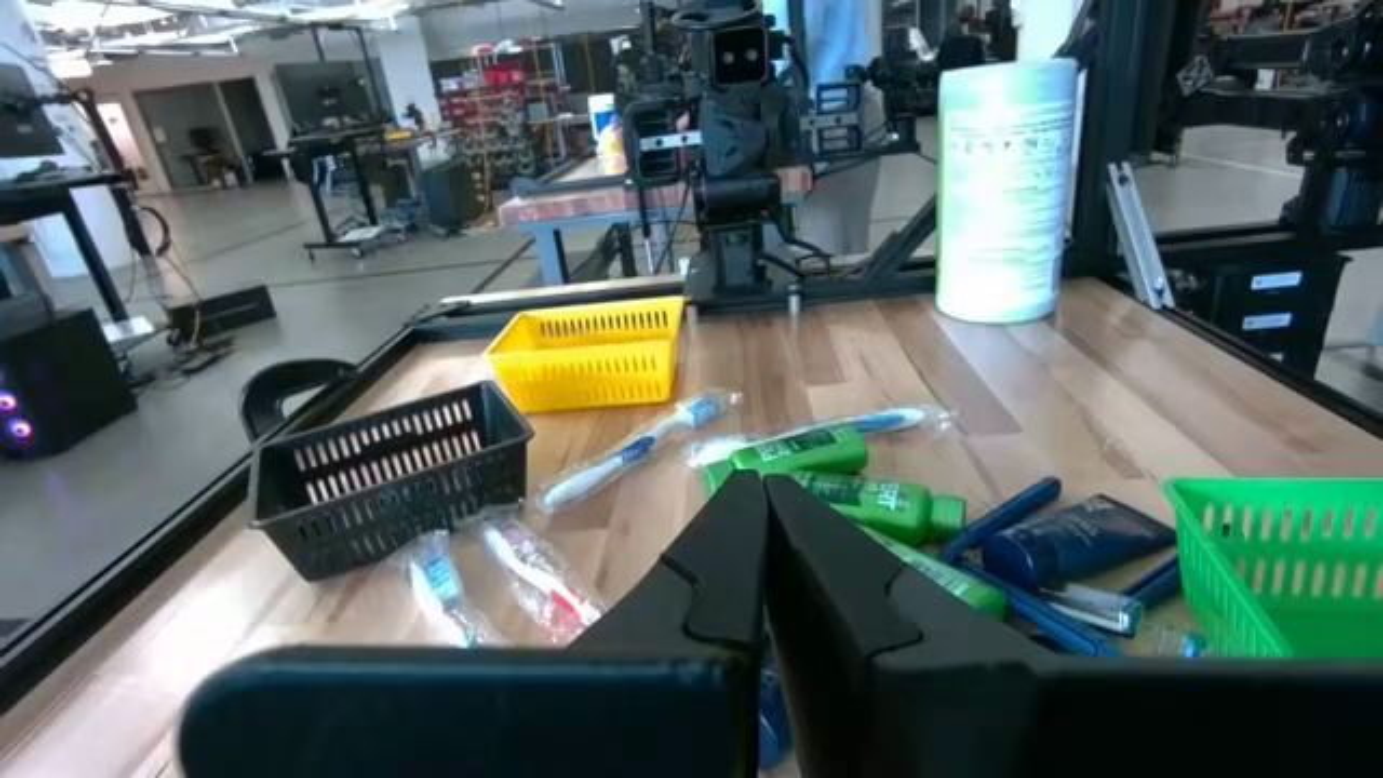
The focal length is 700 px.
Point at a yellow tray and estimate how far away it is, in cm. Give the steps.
Location: (584, 355)
Edge pixels: (494, 366), (675, 348)
Size in the image = √((675 - 494)² + (366 - 348)²) = 182 px
True size ≈ 14.8 cm
Depth = focal length × true size / size in the image = 700 × 14.8 / 182 = 56.9 cm
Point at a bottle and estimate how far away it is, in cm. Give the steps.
Location: (910, 515)
Edge pixels: (787, 475), (960, 530)
Size in the image = √((960 - 787)² + (530 - 475)²) = 182 px
True size ≈ 9.5 cm
Depth = focal length × true size / size in the image = 700 × 9.5 / 182 = 36.5 cm
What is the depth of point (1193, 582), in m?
0.281
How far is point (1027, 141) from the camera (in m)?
0.567
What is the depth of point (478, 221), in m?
4.846
